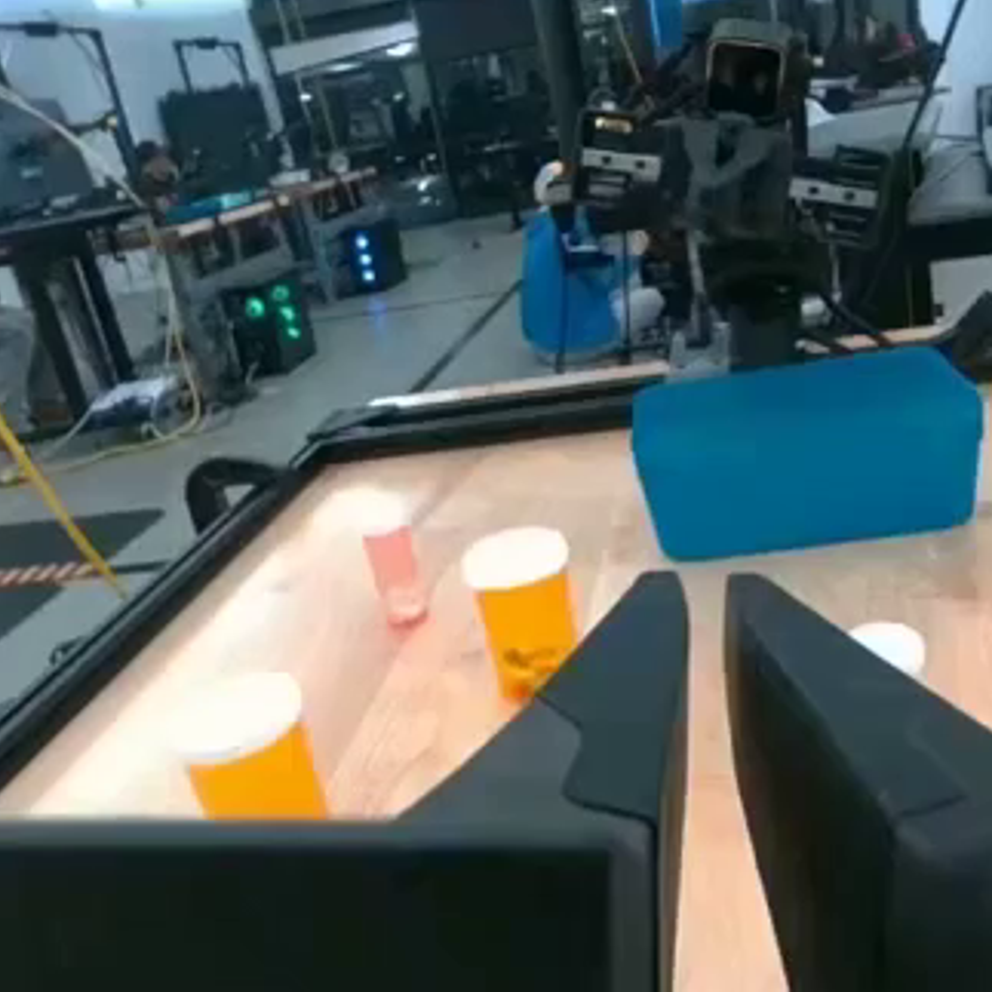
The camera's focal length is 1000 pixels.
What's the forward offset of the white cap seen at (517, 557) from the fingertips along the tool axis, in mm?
288 mm.
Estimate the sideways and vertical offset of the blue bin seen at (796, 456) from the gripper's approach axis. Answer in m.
Right 0.080 m; down 0.121 m.
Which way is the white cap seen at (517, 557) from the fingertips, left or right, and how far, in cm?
Left 5.4 cm.
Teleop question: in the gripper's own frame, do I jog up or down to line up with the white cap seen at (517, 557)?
Down.
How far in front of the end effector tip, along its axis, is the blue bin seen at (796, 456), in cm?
38.1 cm.
